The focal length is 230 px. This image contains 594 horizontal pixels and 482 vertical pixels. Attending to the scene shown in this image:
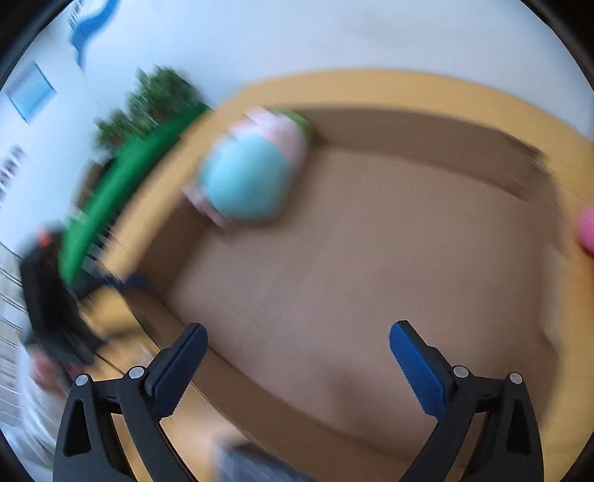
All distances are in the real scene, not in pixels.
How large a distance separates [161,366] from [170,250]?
0.21 meters

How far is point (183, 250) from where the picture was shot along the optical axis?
0.27m

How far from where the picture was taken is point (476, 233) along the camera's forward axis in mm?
189

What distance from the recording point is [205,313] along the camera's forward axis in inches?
9.92

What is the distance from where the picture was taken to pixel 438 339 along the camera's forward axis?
16.2cm

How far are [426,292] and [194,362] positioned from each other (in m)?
0.19

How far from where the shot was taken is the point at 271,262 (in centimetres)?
25.5

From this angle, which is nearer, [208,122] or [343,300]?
[343,300]

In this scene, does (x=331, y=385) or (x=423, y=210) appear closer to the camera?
(x=331, y=385)

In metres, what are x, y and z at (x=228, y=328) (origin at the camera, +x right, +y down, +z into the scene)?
(-0.075, 0.078, 0.234)

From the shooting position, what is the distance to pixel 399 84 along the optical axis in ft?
1.26

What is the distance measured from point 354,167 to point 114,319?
0.49 meters

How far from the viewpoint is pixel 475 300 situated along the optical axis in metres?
0.16

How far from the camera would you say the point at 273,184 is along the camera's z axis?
0.723 ft

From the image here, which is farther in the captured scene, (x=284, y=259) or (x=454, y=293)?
(x=284, y=259)

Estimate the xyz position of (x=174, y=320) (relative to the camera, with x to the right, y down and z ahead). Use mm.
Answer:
(-148, 77, 241)

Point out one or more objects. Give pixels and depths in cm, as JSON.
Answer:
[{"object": "box floor", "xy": [371, 260], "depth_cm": 21.8}]

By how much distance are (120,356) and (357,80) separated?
2.588 ft
